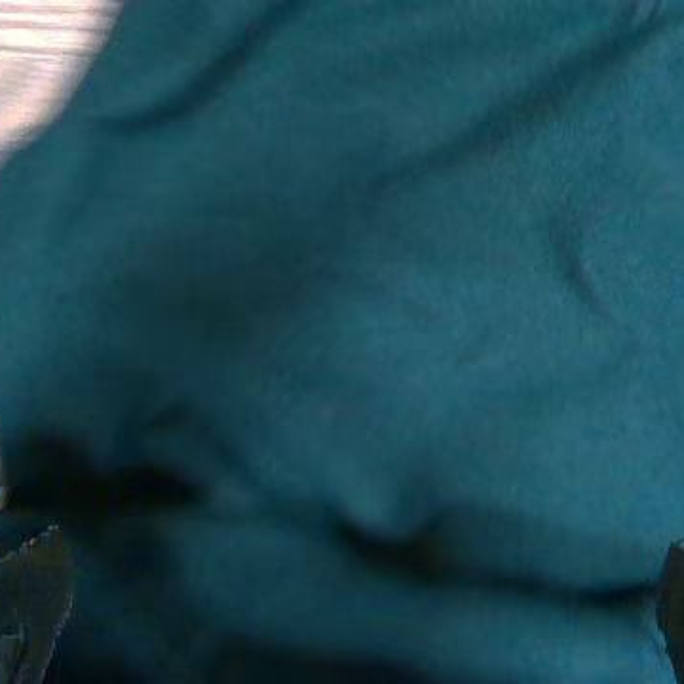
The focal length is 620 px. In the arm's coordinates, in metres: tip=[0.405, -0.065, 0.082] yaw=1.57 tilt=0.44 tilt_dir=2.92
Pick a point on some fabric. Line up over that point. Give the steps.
Fabric: pixel (466, 284)
Going straight down, the gripper lands at: (335, 447)
Error right in the picture ≈ 0.039 m
Error up in the picture ≈ 0.049 m
Picture right, in the arm's axes = (cos(yaw), sin(yaw)) = (cos(1.57), sin(1.57)) = (0.001, 1.000)
Picture up, in the arm's axes = (-sin(yaw), cos(yaw)) = (-1.000, 0.001)
Move = error right × picture right + error up × picture up = 0.039 × (0.001, 1.000) + 0.049 × (-1.000, 0.001) = (-0.049, 0.039) m
Target = tip + move = (0.405, -0.065) + (-0.049, 0.039) = (0.356, -0.026) m
Length of the move = √((-0.049)² + 0.039²) = 0.063 m
Lined up before the move (within 0.02 m)? 0.063 ≥ 0.02, so no
